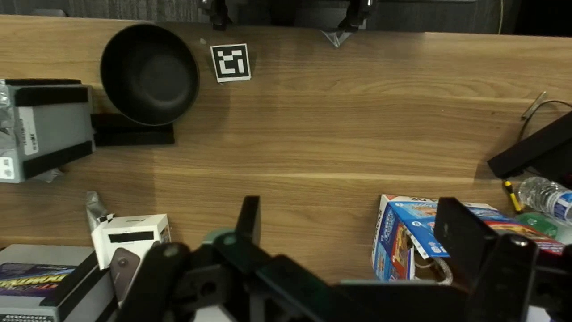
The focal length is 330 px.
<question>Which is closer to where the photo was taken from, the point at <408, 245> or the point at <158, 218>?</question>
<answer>Looking at the point at <408, 245> and the point at <158, 218>, the camera sits closer to the point at <408, 245>.</answer>
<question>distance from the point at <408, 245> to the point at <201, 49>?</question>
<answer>The real-world distance between the point at <408, 245> and the point at <201, 49> is approximately 516 mm.</answer>
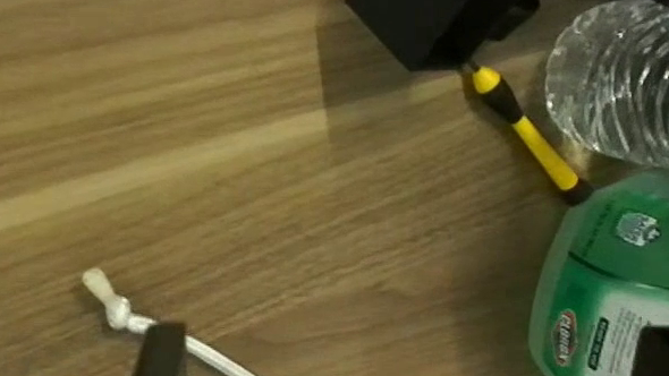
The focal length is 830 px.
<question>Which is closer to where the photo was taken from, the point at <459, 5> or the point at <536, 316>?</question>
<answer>Looking at the point at <459, 5> and the point at <536, 316>, the camera sits closer to the point at <459, 5>.</answer>
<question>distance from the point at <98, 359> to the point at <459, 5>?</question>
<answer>The real-world distance between the point at <98, 359> and the point at <459, 5> is approximately 198 mm.</answer>
